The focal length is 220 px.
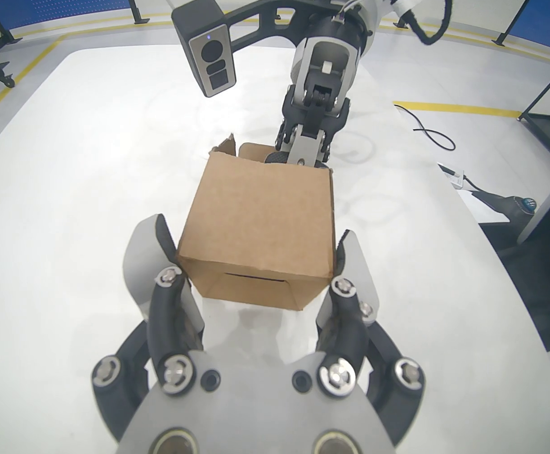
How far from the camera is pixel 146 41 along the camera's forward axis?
5.889 ft

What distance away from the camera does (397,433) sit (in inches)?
2.21

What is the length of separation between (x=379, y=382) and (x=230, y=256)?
0.076 meters

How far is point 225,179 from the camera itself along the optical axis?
12.4cm

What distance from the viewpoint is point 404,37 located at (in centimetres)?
231.3

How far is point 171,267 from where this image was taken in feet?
0.291

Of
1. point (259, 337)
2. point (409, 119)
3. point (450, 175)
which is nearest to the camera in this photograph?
point (259, 337)

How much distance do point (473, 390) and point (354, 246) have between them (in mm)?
167

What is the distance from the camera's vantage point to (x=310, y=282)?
0.363ft

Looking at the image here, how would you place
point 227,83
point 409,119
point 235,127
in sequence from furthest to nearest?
point 409,119, point 235,127, point 227,83

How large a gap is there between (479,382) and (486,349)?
1.15 inches

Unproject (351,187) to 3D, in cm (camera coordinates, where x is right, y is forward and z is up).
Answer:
(8.8, 25.6, 4.5)

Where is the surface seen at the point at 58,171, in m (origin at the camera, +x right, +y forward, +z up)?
(-0.247, 0.217, 0.064)

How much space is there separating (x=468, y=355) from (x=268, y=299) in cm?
17.3

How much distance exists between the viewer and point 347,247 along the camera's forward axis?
112 millimetres

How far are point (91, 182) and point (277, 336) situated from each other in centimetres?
24.8

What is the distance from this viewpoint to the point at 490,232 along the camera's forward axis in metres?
0.559

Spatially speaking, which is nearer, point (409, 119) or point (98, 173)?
point (98, 173)

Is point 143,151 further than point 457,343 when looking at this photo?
Yes

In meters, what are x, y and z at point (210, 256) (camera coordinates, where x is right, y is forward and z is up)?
(-0.031, 0.102, -0.014)

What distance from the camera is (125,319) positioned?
152 millimetres

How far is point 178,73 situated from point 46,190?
0.911ft
